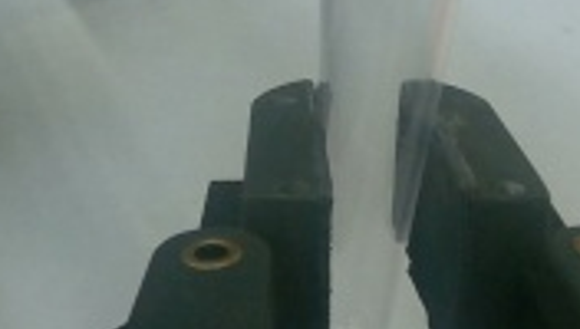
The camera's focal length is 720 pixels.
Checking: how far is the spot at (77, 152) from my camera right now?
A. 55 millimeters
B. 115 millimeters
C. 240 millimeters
C
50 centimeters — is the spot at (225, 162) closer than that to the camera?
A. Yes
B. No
A
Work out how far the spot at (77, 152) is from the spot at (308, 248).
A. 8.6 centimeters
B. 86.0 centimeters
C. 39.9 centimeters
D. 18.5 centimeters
D
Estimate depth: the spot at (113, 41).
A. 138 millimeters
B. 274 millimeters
B
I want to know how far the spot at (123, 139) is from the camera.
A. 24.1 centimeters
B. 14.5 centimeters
A
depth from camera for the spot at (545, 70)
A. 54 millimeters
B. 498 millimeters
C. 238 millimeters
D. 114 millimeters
C
